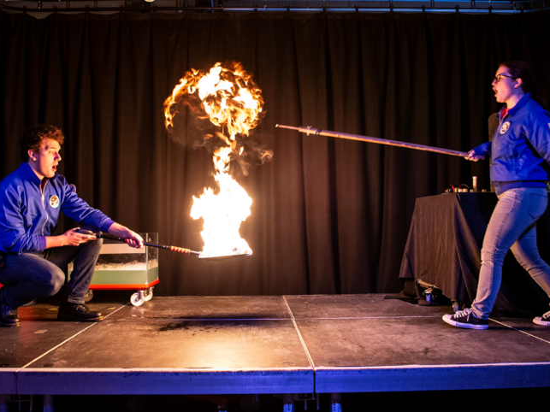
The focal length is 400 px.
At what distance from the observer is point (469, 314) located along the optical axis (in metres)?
2.75

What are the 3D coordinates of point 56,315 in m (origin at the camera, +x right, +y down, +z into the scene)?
(-1.81, 0.91, 3.32)

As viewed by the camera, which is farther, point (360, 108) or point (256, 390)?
point (360, 108)

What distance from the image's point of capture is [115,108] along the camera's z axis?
4630 mm

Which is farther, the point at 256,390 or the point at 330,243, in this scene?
the point at 330,243

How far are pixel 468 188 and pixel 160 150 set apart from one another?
3.25 m

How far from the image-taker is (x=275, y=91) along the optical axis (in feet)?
15.0

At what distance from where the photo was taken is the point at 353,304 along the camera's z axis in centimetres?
371

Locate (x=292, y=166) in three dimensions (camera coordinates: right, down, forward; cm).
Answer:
(20, -46, 454)

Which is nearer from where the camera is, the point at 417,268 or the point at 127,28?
the point at 417,268

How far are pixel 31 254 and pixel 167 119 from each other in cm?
217

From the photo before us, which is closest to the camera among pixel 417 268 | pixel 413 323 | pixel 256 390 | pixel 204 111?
pixel 256 390

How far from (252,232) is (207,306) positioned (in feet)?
3.61

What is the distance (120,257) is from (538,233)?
12.1 feet

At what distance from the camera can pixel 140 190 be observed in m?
4.60

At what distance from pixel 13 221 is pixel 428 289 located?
11.2 feet

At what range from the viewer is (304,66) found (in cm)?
457

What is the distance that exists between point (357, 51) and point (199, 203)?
253 cm

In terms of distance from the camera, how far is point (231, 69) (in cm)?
452

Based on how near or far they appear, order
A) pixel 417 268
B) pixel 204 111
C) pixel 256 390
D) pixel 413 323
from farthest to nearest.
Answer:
pixel 204 111
pixel 417 268
pixel 413 323
pixel 256 390

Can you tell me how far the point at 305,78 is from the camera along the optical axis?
457cm

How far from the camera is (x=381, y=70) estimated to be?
459 cm

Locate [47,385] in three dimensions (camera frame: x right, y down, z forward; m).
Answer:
(-1.12, 0.89, 1.98)
